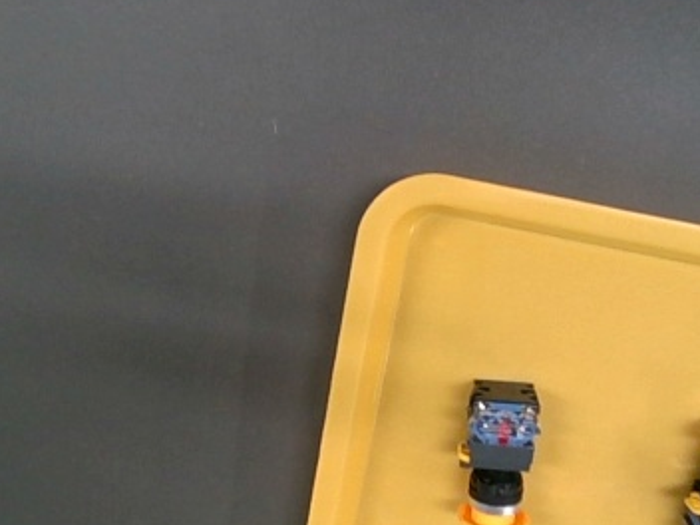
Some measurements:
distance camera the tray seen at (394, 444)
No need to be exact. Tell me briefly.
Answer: 43cm from the camera.
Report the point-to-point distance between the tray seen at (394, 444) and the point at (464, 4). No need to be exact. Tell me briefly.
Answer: Approximately 23cm.
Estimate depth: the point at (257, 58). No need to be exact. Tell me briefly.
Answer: About 39cm from the camera.
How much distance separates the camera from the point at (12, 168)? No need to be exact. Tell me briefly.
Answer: About 42cm from the camera.
